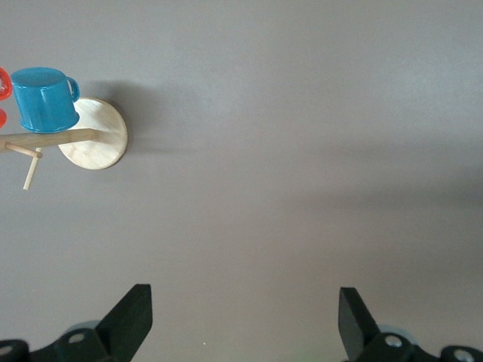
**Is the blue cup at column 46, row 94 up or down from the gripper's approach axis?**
up

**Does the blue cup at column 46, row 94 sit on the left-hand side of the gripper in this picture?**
yes

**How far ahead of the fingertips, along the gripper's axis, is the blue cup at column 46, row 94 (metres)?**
0.271 m

